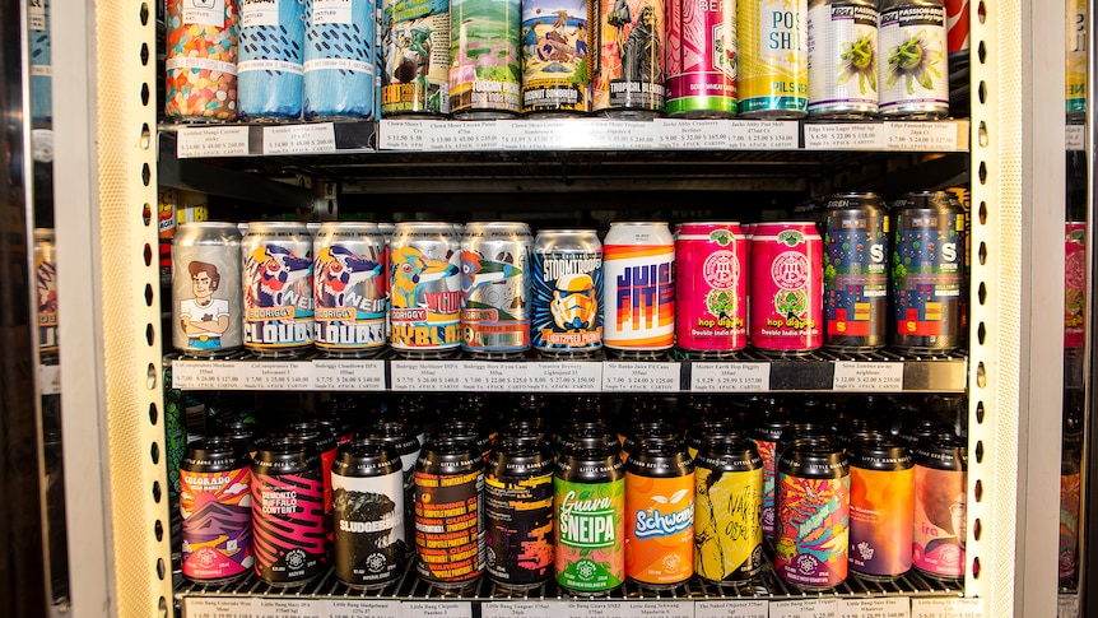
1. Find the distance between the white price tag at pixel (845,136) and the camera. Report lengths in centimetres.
62.1
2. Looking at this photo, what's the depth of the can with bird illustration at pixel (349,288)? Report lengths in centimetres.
63.6
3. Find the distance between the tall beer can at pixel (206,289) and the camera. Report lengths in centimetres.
63.9
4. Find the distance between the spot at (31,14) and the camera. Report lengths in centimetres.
56.0
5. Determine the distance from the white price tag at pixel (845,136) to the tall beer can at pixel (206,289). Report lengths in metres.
0.584
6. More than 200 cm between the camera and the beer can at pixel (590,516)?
No
